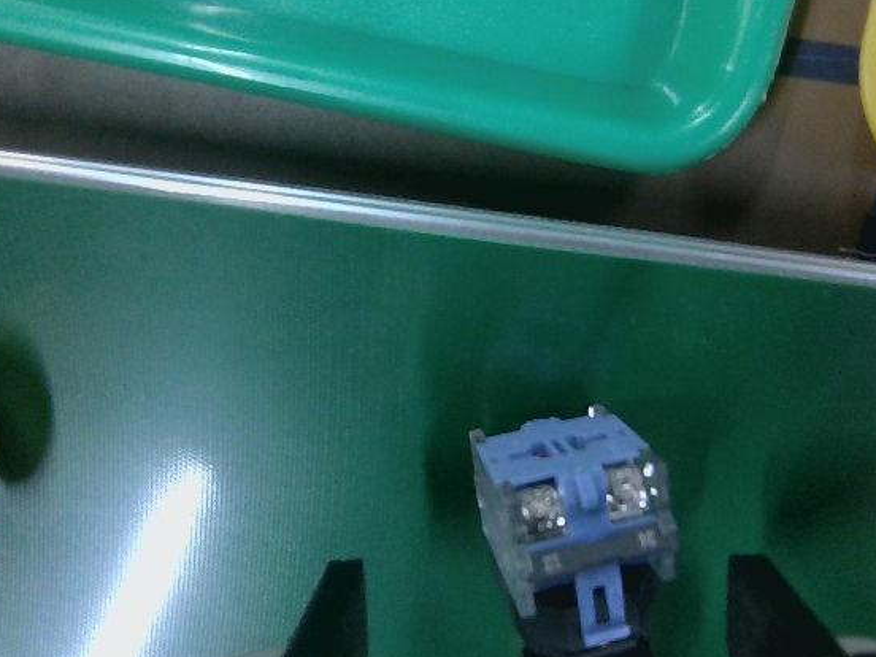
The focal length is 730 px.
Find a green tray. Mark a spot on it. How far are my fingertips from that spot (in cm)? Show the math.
Where the fingertips would meet: pixel (544, 591), depth ≈ 16.0 cm
Green tray: pixel (624, 51), depth ≈ 19.9 cm
Forward = object depth − fingertip depth = 19.9 − 16.0 = 3.9 cm
Right of the fingertips ≈ 2.4 cm
Down from the fingertips ≈ -13.2 cm
Straight-line distance = √(forward² + right² + down²) = √(3.9² + 2.4² + (-13.2)²) = 14.0 cm
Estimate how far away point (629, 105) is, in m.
0.192
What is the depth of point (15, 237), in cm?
15.1
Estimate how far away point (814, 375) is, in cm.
15.2
